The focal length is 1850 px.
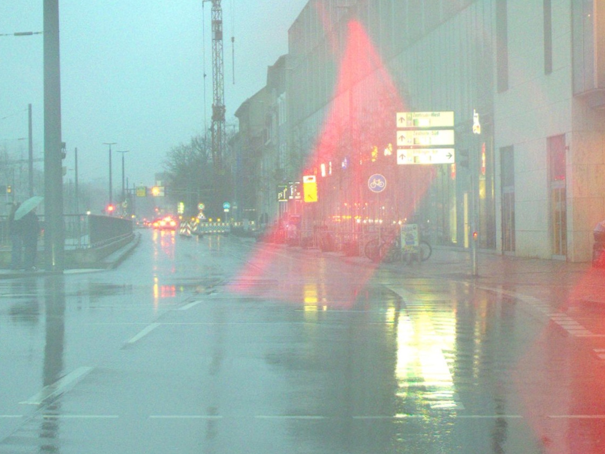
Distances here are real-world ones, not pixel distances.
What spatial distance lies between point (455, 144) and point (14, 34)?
811 inches

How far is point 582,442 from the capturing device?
51.2 m

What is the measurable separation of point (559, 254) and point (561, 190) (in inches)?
74.1

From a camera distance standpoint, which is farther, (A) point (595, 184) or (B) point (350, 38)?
(B) point (350, 38)

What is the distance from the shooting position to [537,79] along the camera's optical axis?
5785 cm

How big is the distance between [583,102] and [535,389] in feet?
28.8

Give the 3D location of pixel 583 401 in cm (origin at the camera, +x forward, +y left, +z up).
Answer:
(5127, -775, -480)

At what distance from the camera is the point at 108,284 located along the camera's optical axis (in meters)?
52.9

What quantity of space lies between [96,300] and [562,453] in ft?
49.2

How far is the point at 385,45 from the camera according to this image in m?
56.7

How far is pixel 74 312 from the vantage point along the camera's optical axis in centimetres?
4560

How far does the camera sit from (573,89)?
52.8 meters

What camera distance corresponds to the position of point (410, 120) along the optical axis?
6220 cm

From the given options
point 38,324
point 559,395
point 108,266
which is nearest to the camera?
point 38,324

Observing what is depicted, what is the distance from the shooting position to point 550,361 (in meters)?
56.3

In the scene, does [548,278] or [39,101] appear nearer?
[39,101]

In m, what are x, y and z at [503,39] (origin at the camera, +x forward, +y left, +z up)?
(56.46, -6.10, 5.68)

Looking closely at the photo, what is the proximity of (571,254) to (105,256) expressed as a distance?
1354 cm

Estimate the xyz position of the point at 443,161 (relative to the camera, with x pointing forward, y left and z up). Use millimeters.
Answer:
(56858, -4327, 1990)

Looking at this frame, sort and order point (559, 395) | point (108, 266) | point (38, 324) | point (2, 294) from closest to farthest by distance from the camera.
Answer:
point (2, 294) < point (38, 324) < point (108, 266) < point (559, 395)

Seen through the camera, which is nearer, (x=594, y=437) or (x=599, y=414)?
(x=599, y=414)

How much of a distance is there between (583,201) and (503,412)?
324 inches

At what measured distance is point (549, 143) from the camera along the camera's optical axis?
5614 centimetres
